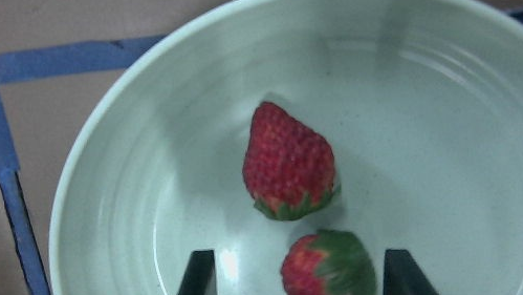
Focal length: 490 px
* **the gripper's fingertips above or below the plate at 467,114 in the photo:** below
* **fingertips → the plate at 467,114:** 77 mm
